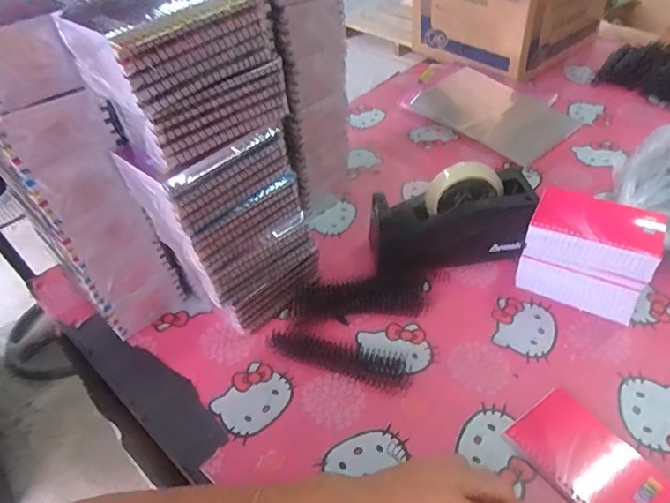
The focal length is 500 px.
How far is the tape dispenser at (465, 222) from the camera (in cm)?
61.4
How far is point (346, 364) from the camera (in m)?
0.539
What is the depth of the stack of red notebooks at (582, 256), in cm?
56.7
